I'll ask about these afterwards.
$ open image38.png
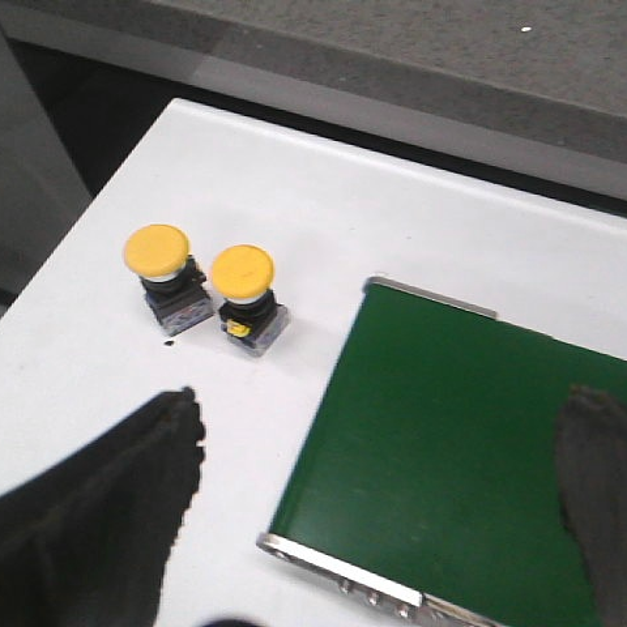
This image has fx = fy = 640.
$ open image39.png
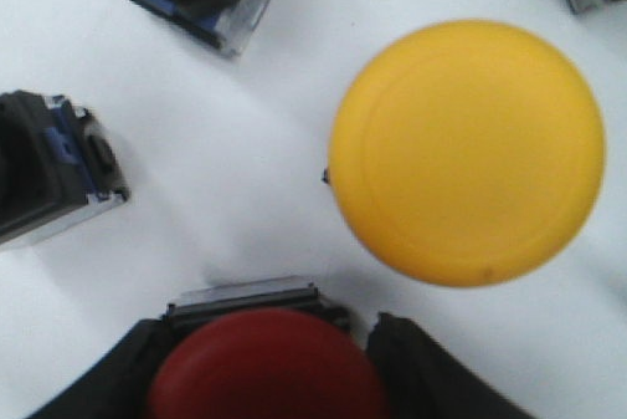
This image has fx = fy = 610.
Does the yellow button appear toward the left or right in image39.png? right
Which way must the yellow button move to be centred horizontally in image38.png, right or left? right
